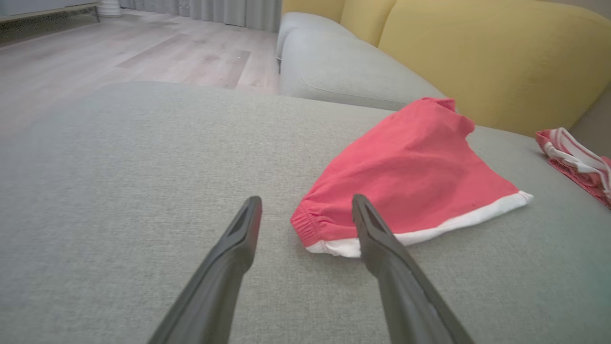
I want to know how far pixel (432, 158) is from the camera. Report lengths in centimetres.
Approx. 24.1 cm
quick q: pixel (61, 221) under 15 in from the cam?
Yes
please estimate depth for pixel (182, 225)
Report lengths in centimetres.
Approx. 18.8 cm
